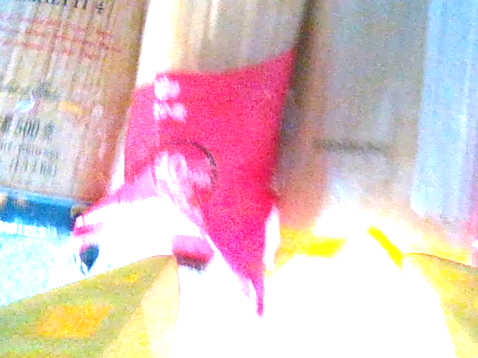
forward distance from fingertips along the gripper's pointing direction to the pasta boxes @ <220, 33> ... 8.3cm
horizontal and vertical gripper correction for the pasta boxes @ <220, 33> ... 2.4cm left, 3.0cm up
